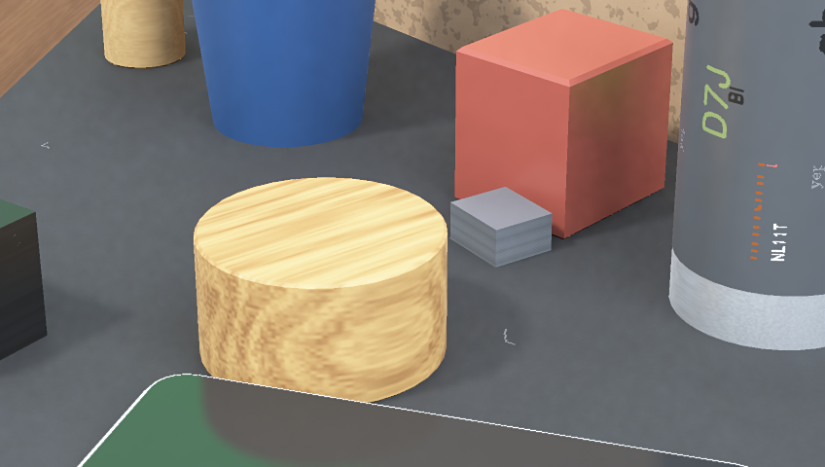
Operator: what depth is the cylinder at 323,288 at
Answer in inches.
Robot: It's roughly 17.2 inches from the lens.
Operator: What's the straight distance from the cylinder at 323,288 over to the block at 564,116 in inches?
Robot: It comes to 4.3 inches.
Operator: depth from camera for the block at 564,116
Answer in inches.
Robot: The camera is 20.3 inches from the block at 564,116.
Operator: depth from camera for the surface at 747,131
Answer in inches.
Robot: Roughly 17.9 inches.
Operator: Estimate the distance from the camera to the surface at 608,86. Answer in inches.
Robot: The camera is 20.7 inches from the surface at 608,86.
Operator: Please report the distance between the lens and the surface at 119,200. Answer in inches.
Robot: It's about 21.9 inches away.
Operator: Under 11 inches from the camera, the surface at 132,30?
Robot: No
Operator: distance between the surface at 747,131 and the surface at 119,200 in inches?
Robot: Somewhere around 7.6 inches.
